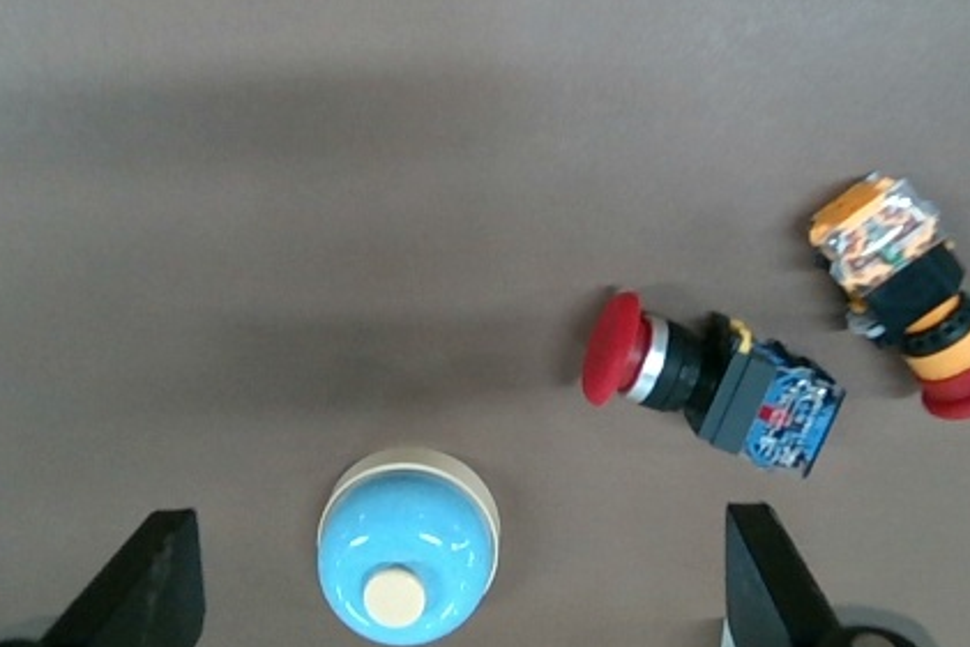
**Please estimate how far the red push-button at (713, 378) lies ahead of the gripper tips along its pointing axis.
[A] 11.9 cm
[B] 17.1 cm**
[A]

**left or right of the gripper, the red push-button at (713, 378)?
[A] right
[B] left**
[A]

